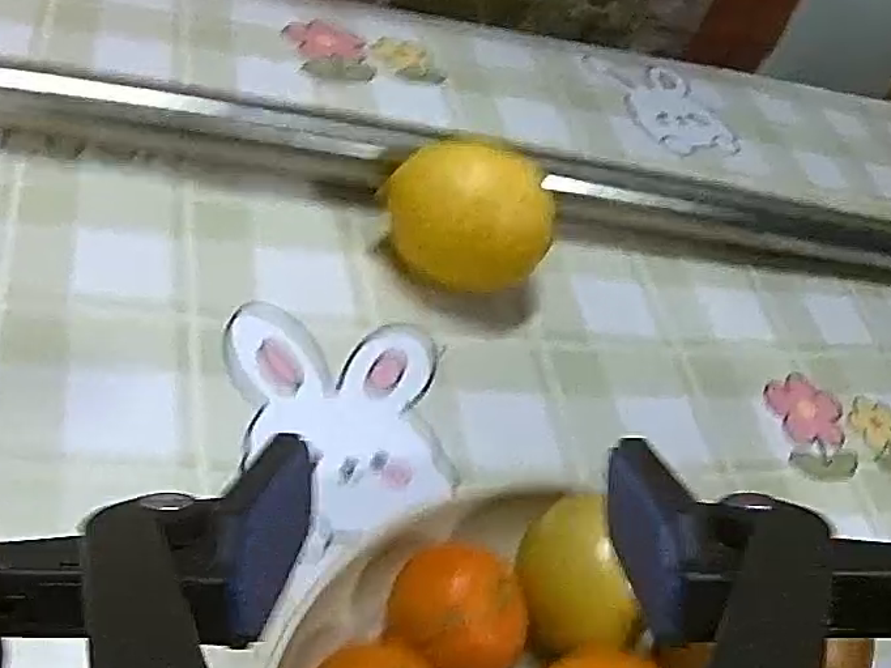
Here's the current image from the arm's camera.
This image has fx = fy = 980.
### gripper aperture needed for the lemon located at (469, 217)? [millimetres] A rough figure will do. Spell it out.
sixty-two millimetres

